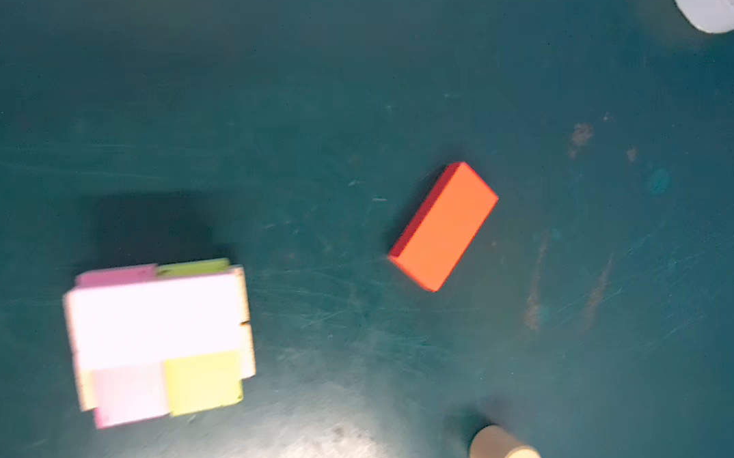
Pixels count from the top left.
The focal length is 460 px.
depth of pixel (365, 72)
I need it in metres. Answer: 0.243 m
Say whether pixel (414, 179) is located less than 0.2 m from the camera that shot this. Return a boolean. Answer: false
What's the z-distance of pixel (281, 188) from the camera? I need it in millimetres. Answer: 231 mm
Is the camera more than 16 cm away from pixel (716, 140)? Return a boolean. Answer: true
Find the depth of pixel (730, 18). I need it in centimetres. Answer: 30.1 cm
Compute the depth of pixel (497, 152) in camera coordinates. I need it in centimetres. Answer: 27.3 cm
